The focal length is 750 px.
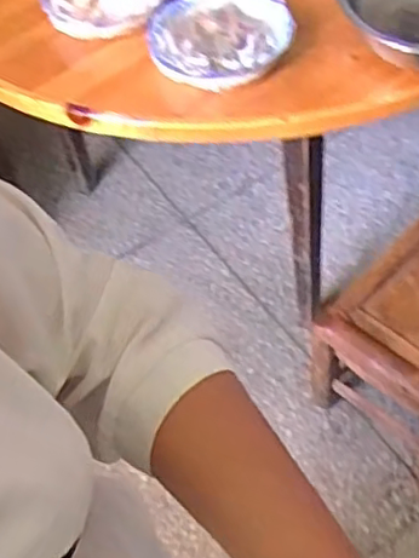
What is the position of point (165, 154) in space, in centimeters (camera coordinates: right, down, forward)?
(-10.1, -28.9, 178.9)

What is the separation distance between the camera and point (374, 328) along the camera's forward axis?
3.613 feet

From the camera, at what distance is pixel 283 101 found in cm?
93.7

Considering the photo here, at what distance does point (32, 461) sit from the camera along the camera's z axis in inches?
10.69

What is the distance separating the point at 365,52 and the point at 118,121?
1.064 ft

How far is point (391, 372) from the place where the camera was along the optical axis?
3.428 ft

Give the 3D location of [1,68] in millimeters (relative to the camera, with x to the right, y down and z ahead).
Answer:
(-274, -279, 1047)

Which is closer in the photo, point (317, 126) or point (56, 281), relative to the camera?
point (56, 281)

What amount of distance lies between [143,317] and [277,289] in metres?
1.179

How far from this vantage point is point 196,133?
0.949 m

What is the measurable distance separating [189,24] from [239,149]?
76.2cm

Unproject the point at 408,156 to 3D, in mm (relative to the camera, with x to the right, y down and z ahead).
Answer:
(469, -287, 1760)

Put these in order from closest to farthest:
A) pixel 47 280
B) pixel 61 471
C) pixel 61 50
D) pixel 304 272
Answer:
pixel 61 471
pixel 47 280
pixel 61 50
pixel 304 272

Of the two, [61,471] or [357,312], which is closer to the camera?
[61,471]

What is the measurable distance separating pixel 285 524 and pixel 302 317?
1188 mm

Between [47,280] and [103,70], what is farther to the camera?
[103,70]

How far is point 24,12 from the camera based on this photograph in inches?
44.80

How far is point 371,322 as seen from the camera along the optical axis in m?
1.105

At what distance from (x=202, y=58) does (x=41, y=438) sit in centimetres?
74.6

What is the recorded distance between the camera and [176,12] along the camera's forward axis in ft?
3.360

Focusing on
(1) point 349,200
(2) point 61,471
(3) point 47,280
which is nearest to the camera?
(2) point 61,471

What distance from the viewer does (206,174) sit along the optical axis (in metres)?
1.749

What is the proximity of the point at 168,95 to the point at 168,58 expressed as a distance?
0.043 m
